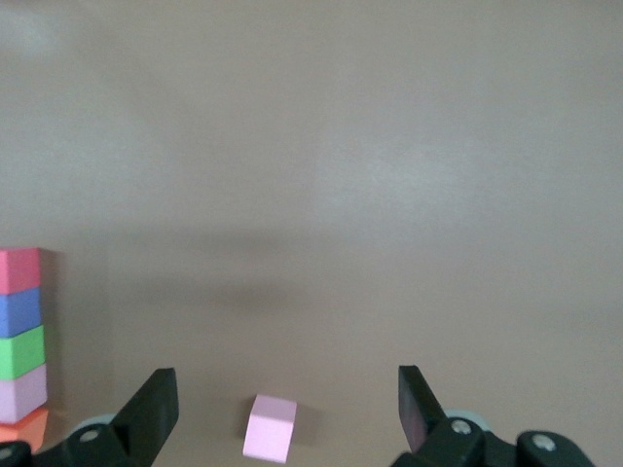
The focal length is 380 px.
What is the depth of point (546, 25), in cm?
51.0
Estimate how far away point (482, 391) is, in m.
0.568
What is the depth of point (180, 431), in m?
0.596
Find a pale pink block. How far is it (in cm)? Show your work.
Location: (271, 420)
Opposite edges: (248, 424), (291, 433)
Size in pixels = √((291 − 248)² + (433 − 424)²) = 44 px
Real size ≈ 6.1 cm
Distance from the camera = focal length × real size ÷ size in pixels = 380 × 6.1 ÷ 44 = 52.7 cm
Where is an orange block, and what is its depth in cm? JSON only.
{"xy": [29, 430], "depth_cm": 56.9}
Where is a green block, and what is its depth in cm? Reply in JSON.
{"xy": [22, 354], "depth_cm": 54.8}
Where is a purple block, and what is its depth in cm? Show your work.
Location: (20, 315)
Opposite edges: (19, 291), (20, 332)
Size in pixels = √((20 − 19)² + (332 − 291)²) = 41 px
Real size ≈ 6.1 cm
Distance from the camera = focal length × real size ÷ size in pixels = 380 × 6.1 ÷ 41 = 56.5 cm
